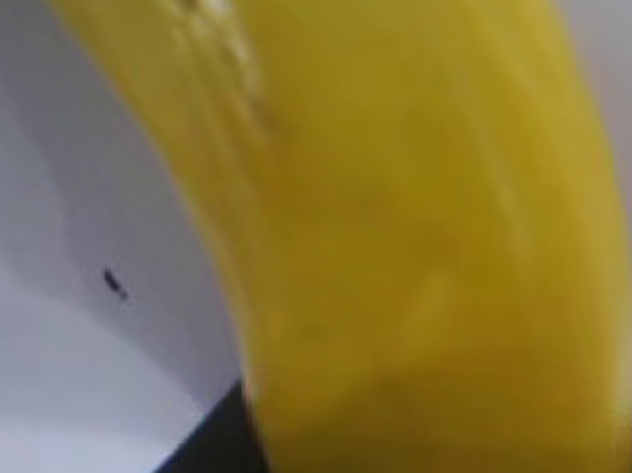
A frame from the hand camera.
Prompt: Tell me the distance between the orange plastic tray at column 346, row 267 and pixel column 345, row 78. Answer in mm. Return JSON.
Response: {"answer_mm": null}

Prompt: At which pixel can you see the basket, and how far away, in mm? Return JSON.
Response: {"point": null, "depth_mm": null}

Prompt: From this vantage point, how far off is pixel column 311, row 9? Answer in mm. Return JSON.
Response: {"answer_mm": 99}

Prompt: Which one is less deep in the scene, the banana at column 381, row 173 or pixel column 166, row 444? Return JSON.
Response: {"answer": "banana at column 381, row 173"}

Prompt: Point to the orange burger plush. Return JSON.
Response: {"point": null}

